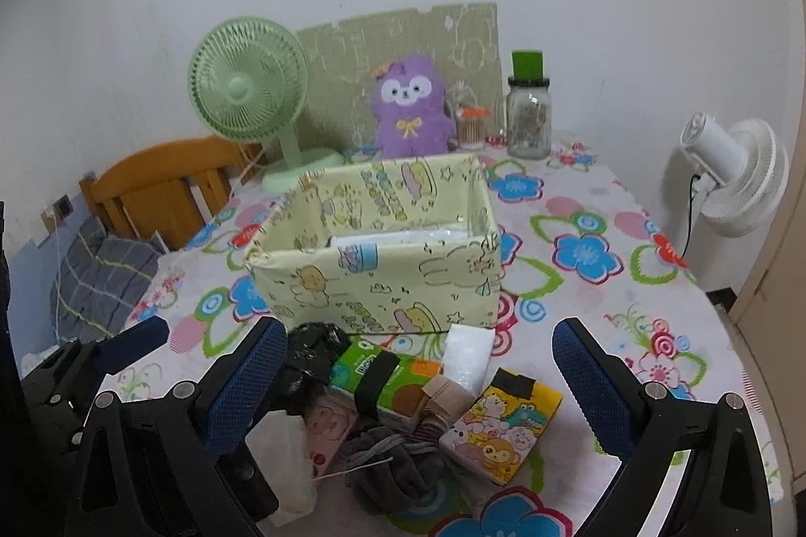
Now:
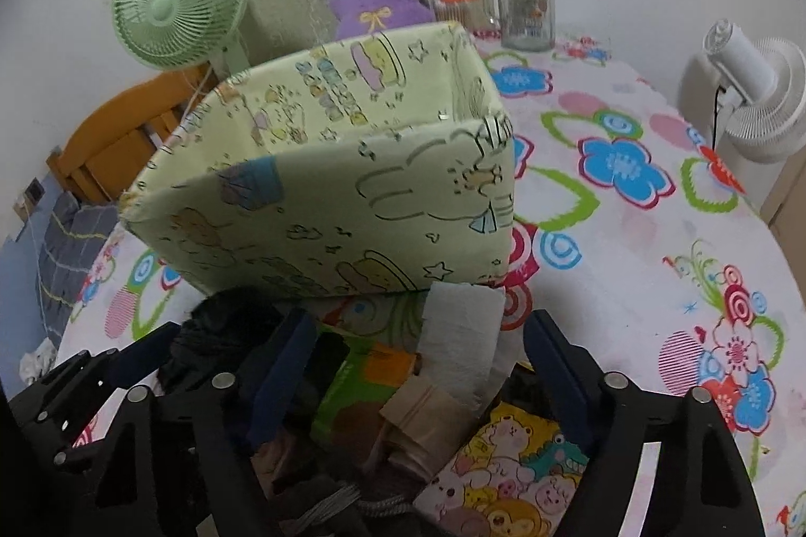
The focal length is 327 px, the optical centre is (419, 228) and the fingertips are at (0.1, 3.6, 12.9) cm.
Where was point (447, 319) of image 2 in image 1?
[460, 345]
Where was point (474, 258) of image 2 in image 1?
[477, 311]
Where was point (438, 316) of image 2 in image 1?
[455, 343]
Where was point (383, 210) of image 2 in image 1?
[429, 279]
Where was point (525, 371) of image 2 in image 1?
[505, 372]
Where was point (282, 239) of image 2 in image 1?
[366, 291]
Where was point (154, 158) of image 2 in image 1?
[261, 224]
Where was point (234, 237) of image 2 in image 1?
[335, 287]
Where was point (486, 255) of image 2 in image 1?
[484, 309]
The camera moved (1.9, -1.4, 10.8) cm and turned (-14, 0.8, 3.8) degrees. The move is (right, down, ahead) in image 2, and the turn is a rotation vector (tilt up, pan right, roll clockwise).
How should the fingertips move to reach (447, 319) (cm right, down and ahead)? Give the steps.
Same point in image 1: (460, 345)
Lens distortion: too large to triangulate
Depth: about 14.1 cm
Right of the camera: about 1.3 cm
Down from the camera: about 4.1 cm
From the fingertips = (right, down, depth) - fingertips = (1.3, 4.1, 14.1) - (0.1, 3.6, 12.9) = (1.2, 0.5, 1.2) cm
Would the fingertips close on that exact spot? maybe
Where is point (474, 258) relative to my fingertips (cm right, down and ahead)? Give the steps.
Same point in image 1: (477, 311)
Lens distortion: small
With the camera's turn undone = (477, 311) rotated by (14, -0.8, -3.8) degrees = (473, 226)
Shift in y = 226 - 258 = -32 px
Pixels from centre = 226 - 228 = -2 px
Depth = (focal length * move down - pixels from centre * move ahead) / shift = (327 * (-1.4) - (-2) * 10.8) / (-32) = (-457.8 - (-21.6)) / (-32) = -436.2 / (-32) = 13.6 cm
Right of the camera = (x - centre x) * depth / focal length = (474 - 419) * 13.6 / 327 = 2.3 cm
Down from the camera = (y - centre y) * depth / focal length = (258 - 228) * 13.6 / 327 = 1.2 cm
From the fingertips = (right, down, depth) - fingertips = (2.3, 1.2, 13.6) - (0.1, 3.6, 12.9) = (2.2, -2.4, 0.7) cm
Would the fingertips close on that exact spot? no
